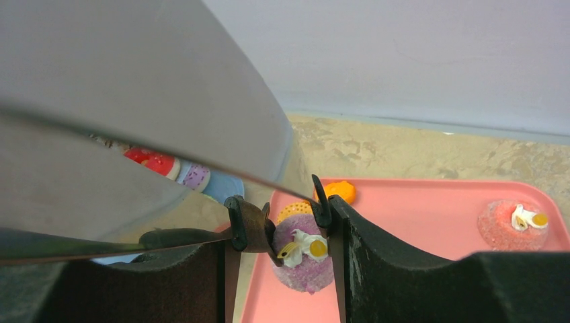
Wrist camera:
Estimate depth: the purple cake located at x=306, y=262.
around 14.8 cm
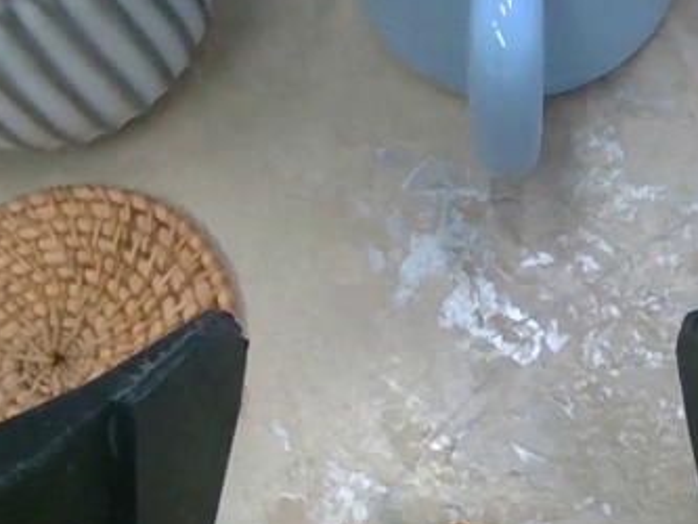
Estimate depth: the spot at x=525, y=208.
around 26.0 cm
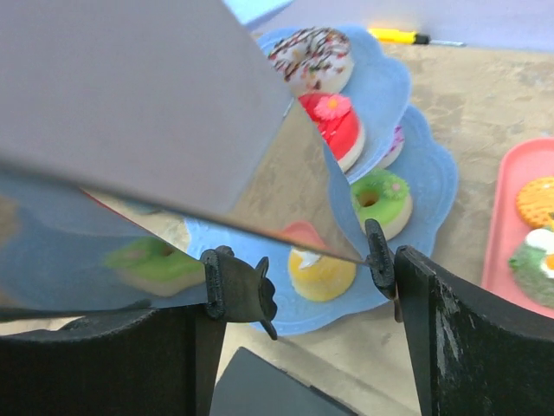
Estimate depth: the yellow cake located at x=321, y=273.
around 27.7 cm
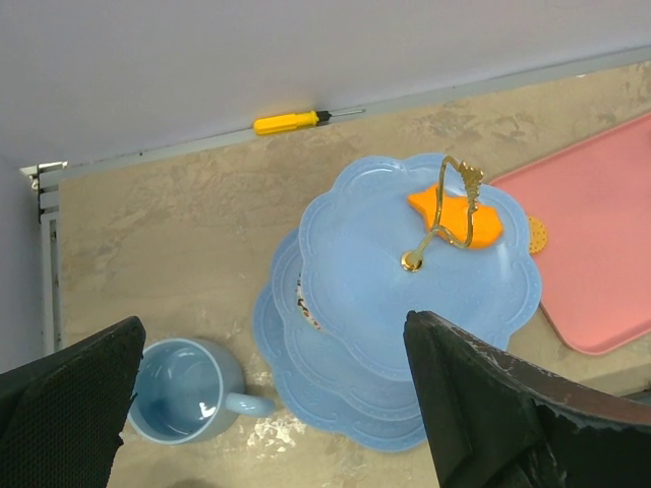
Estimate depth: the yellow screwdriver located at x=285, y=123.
around 56.8 cm
